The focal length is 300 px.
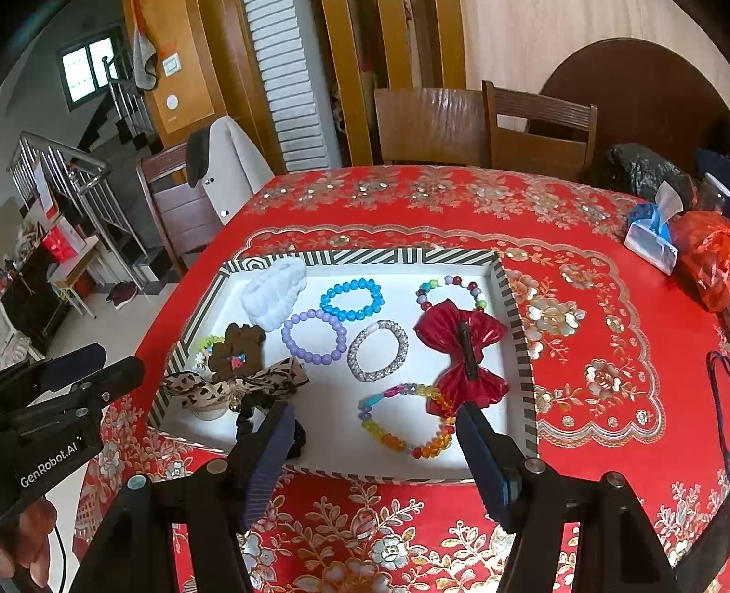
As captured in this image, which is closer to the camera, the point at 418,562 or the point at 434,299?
the point at 418,562

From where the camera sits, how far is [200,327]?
29.9 centimetres

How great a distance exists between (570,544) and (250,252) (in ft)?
1.671

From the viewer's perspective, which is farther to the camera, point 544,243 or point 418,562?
point 544,243

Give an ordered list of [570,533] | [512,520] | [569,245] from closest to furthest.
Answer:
[512,520], [570,533], [569,245]

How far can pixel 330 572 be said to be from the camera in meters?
0.141

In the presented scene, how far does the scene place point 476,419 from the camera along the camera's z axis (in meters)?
0.092

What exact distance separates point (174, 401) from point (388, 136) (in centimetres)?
96.2

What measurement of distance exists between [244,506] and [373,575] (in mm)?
161

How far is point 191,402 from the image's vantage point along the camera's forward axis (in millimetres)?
230

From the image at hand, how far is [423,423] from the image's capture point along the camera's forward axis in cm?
21.5

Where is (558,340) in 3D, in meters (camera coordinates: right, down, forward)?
(0.193, 0.039, 0.249)

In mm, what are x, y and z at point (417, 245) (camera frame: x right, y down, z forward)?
(67, -66, 374)

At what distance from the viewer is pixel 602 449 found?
0.544 ft

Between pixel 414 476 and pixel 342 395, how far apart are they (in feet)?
0.299

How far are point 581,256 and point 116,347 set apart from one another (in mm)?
2266

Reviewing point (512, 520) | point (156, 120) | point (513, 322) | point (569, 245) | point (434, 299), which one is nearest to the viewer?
point (512, 520)

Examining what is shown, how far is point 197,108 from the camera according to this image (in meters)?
0.828

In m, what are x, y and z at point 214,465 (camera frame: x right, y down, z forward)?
(-0.045, 0.048, 0.068)

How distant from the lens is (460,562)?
0.442 ft

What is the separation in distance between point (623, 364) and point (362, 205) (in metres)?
0.426

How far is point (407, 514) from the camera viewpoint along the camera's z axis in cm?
16.8
